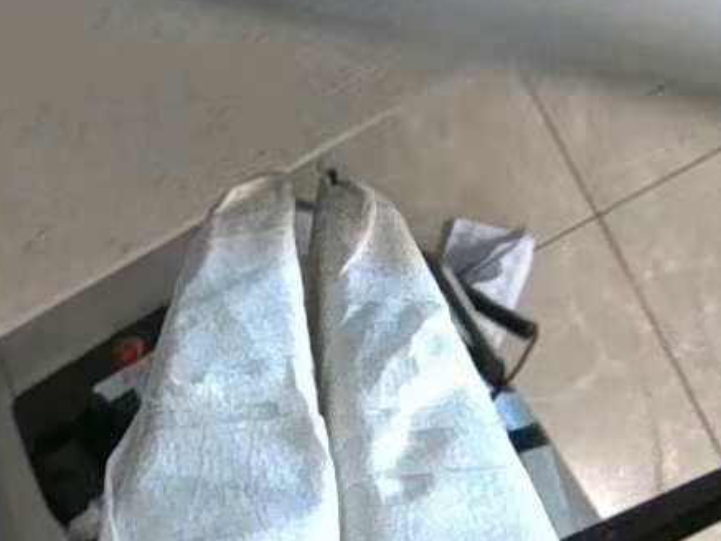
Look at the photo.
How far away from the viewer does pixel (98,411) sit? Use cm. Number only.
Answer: 88.8
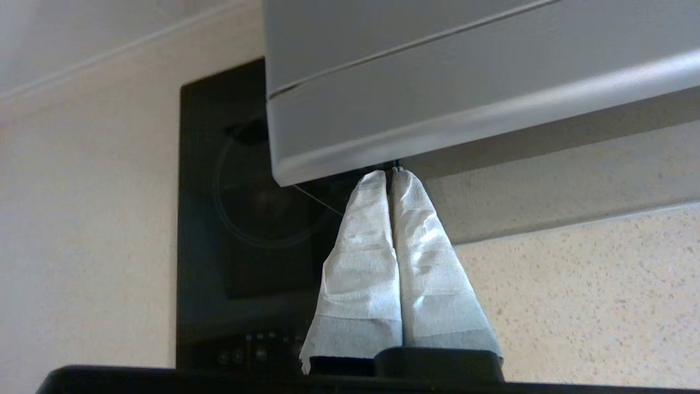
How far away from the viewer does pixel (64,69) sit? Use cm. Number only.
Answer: 55.2
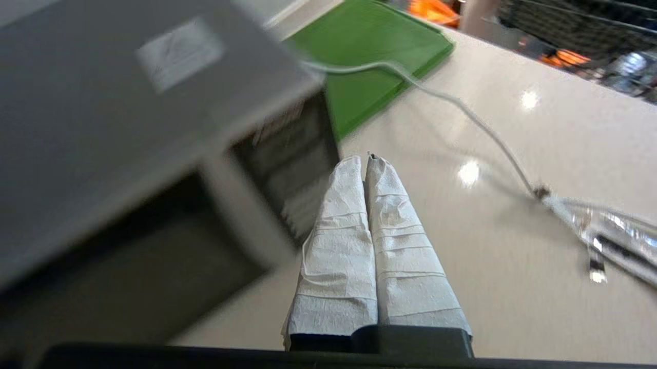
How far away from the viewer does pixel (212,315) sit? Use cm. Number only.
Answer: 43.1
